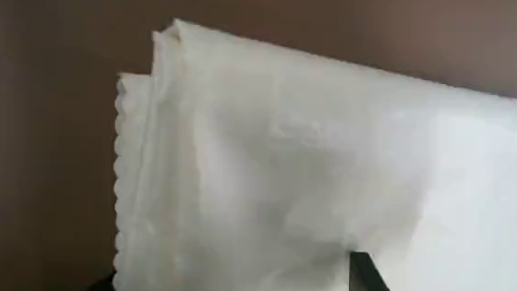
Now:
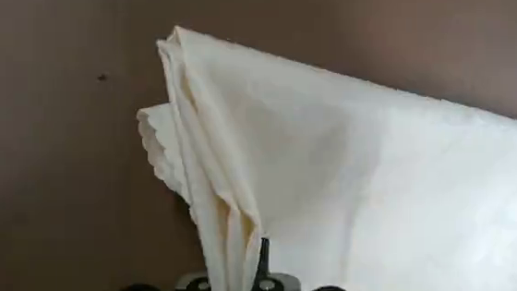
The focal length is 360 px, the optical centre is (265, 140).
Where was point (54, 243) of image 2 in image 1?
out of view
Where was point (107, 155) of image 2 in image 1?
out of view
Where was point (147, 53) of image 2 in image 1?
out of view
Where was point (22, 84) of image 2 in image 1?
out of view
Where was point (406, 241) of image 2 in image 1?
[445, 266]
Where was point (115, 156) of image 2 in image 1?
[7, 139]
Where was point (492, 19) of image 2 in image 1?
out of view
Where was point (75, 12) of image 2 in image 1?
out of view
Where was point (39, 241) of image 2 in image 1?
out of view
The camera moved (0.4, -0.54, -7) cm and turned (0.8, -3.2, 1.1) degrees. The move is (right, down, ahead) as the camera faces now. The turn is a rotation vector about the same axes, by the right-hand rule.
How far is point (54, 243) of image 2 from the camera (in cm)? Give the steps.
Match in image 1: out of view, so can't triangulate
Depth by eye ~ 17.6 cm
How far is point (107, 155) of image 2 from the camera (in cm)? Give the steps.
Match in image 1: out of view, so can't triangulate
Depth by eye ~ 18.1 cm
